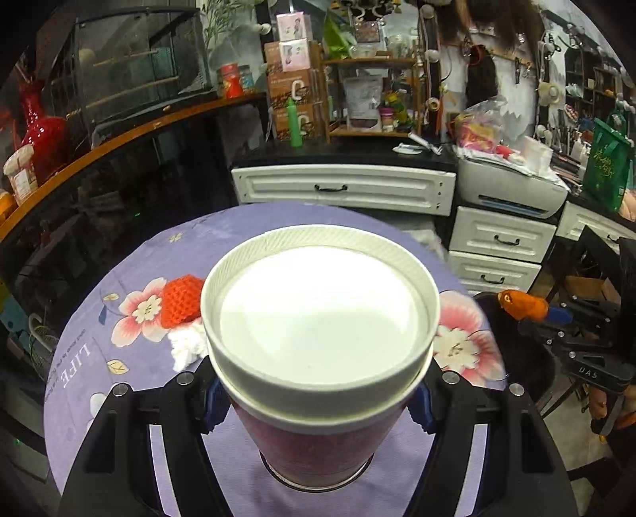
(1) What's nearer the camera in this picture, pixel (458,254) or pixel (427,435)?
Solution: pixel (427,435)
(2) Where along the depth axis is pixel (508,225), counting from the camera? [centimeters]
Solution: 64
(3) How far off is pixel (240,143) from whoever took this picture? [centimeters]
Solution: 122
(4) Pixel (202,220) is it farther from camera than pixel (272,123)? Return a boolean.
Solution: False
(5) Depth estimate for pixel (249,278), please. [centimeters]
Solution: 9
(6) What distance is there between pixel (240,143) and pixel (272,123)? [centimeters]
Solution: 35
